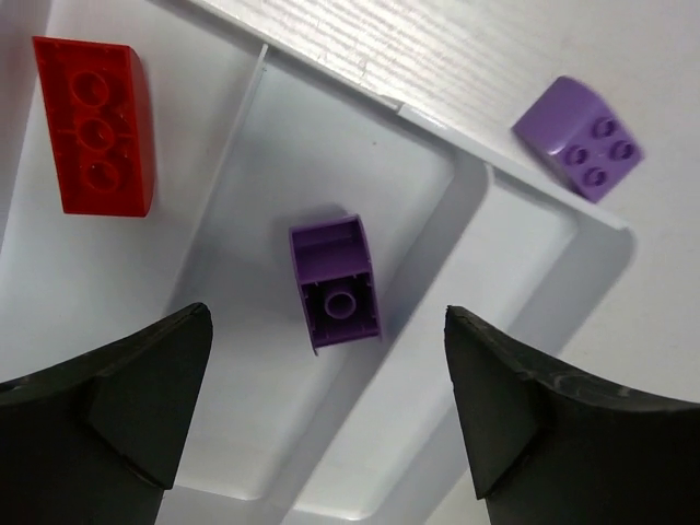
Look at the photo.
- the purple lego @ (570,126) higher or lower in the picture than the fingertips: higher
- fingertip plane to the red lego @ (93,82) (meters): 0.070
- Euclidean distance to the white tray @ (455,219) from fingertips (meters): 0.081
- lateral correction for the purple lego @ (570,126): right
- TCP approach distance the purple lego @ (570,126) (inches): 3.5
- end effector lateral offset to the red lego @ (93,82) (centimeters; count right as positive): -8.7
